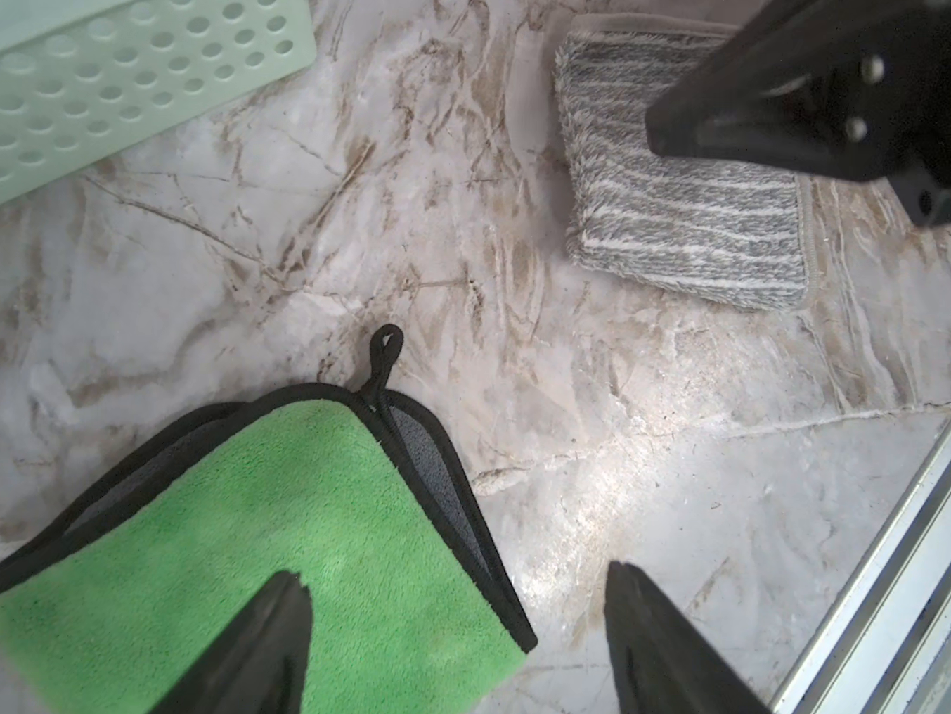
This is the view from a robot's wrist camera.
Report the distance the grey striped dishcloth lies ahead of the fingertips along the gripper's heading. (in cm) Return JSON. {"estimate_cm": 17.5}
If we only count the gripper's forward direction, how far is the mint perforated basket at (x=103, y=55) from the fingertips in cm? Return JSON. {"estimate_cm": 13.1}
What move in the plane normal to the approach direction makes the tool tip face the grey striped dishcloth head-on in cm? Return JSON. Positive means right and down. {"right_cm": 11.8, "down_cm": -2.0}
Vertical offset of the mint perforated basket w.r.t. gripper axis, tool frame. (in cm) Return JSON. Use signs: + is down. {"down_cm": -9.1}
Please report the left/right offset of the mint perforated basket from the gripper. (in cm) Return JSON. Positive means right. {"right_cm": -12.9}
